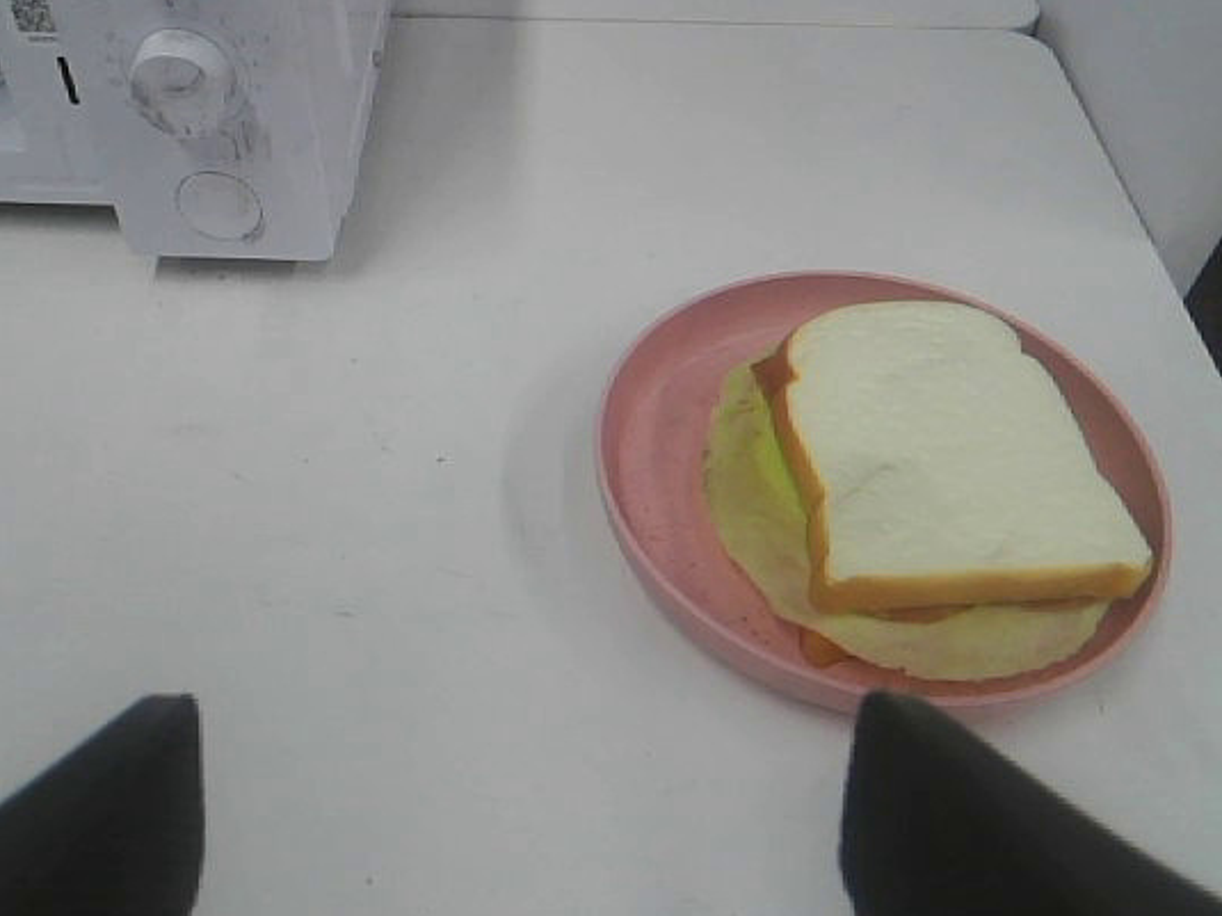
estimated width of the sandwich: 130 mm
